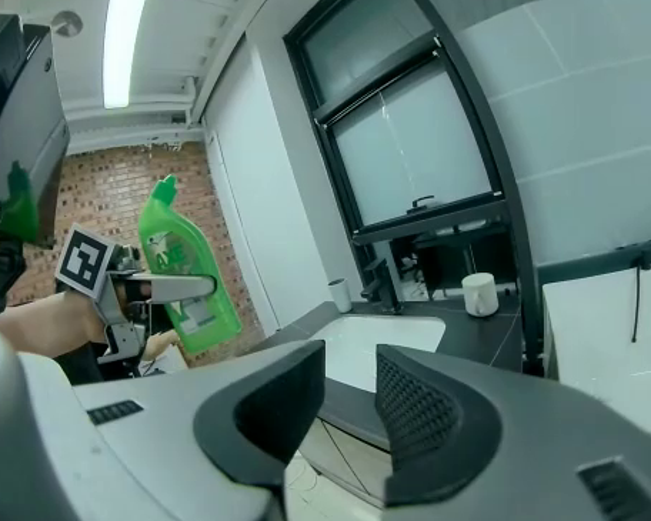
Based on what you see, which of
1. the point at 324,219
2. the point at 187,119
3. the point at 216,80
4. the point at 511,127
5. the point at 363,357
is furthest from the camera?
the point at 187,119

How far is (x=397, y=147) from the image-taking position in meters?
1.02

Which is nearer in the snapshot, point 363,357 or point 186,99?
point 363,357

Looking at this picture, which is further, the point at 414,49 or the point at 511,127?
the point at 414,49

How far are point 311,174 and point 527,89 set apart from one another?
3.955ft

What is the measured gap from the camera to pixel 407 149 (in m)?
0.99

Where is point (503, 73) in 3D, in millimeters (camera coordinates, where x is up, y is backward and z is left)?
(814, -544, -763)

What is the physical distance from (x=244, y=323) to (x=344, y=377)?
1.99m

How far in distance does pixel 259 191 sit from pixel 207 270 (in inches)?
53.23

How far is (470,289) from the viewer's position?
0.46 m

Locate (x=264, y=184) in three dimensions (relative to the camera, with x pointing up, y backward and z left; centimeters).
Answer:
(50.5, -139.3, 41.9)

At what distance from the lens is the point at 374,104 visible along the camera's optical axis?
101.5 cm

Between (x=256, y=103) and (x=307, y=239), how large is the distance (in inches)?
38.61

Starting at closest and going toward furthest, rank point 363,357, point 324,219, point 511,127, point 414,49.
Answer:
point 363,357 < point 511,127 < point 414,49 < point 324,219

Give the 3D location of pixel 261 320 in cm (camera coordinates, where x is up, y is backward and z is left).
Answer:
(-63.8, -225.4, 67.6)

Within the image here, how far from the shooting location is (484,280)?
446mm

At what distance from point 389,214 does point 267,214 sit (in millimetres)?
829

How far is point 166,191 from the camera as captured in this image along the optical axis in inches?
10.02

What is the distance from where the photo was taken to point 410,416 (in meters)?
0.08

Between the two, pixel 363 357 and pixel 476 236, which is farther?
pixel 476 236

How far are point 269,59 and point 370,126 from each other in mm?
866

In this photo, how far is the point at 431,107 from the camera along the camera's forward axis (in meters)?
0.82

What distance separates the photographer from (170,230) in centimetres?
24.8
